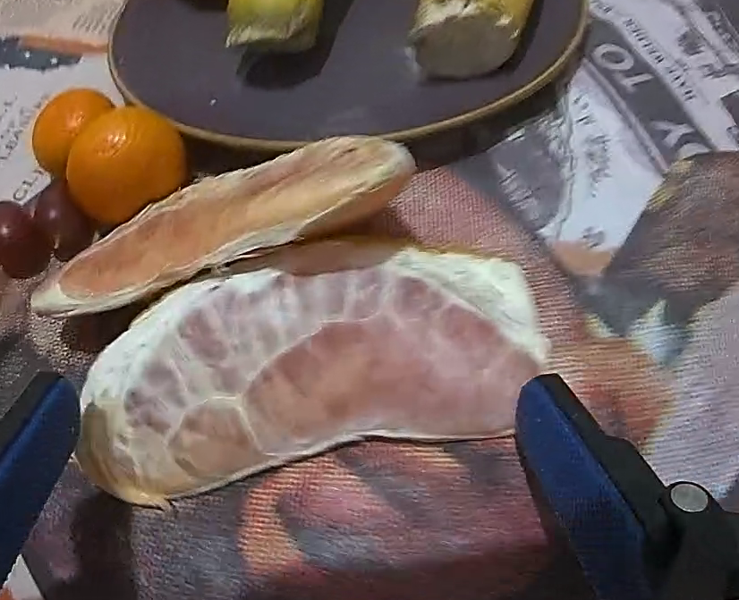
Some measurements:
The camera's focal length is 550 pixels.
[request] Does the spot at pixel [668, 205] lie farther from the camera than the spot at pixel [491, 71]?
A) Yes B) No
[reply] B)
[request] How much distance separates the camera from the spot at pixel [357, 518]?
A) 114 mm B) 387 mm C) 62 mm D) 210 mm
[reply] A)
[request] How far is it from the spot at pixel [668, 205] over to the spot at pixel [357, 518]?
A) 122 mm B) 180 mm C) 268 mm D) 398 mm
[reply] A)
[request] I want to know how far the spot at pixel [85, 589] is from the camera.
A) 108 mm B) 192 mm
[reply] A)
[request] What's the distance from my viewpoint to the spot at pixel [1, 435]?
A) 169 mm B) 79 mm C) 363 mm
[reply] B)
[request] Distance, the spot at pixel [28, 209] to the spot at pixel [491, 71]?
A) 327 mm B) 160 mm
[reply] B)
[request] is the spot at pixel [28, 209] closer than 72 mm to the camera
A) Yes B) No
[reply] B)
